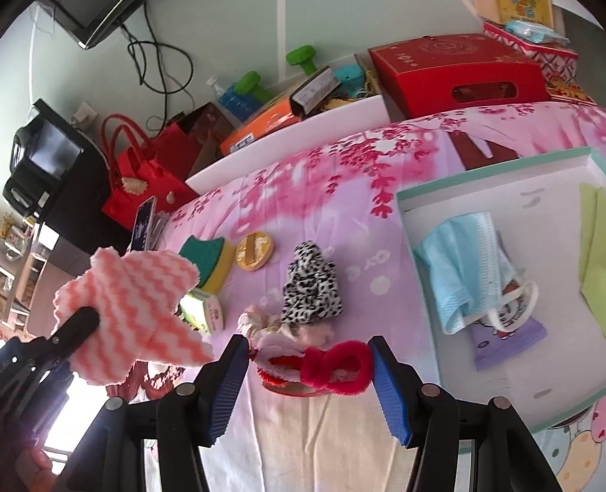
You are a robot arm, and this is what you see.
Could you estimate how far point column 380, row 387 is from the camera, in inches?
The depth is 3.5 inches.
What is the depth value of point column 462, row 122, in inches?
That's 11.0 inches.
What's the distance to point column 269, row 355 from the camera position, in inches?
The camera is 4.2 inches from point column 269, row 355.
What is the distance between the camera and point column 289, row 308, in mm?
Roughly 214 millimetres from the viewpoint.
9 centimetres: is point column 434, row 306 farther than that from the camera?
Yep
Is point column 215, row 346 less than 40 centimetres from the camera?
Yep
